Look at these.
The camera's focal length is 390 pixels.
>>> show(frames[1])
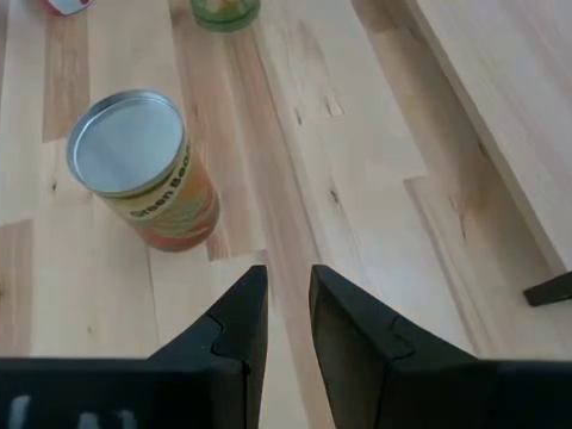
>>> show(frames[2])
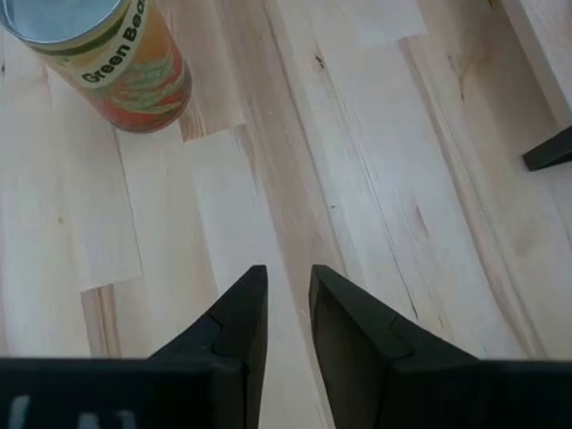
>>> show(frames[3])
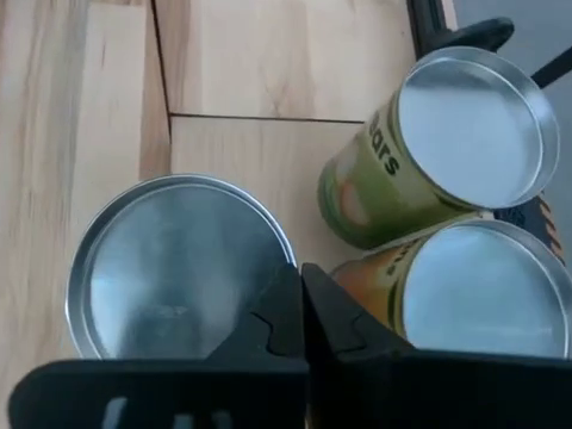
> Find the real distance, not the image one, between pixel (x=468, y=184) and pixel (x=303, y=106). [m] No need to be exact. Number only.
0.18
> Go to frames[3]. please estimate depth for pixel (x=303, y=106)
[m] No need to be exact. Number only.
0.30
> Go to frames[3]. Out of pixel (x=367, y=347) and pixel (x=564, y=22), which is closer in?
pixel (x=367, y=347)
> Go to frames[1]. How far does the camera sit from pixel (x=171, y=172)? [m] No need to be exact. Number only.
0.20
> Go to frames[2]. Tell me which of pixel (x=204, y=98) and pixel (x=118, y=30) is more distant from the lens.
pixel (x=204, y=98)
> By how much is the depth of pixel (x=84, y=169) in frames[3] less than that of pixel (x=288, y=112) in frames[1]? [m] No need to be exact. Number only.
0.07
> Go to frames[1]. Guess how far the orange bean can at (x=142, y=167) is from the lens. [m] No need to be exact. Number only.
0.20
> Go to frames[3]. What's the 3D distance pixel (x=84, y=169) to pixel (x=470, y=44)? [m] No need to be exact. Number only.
0.30
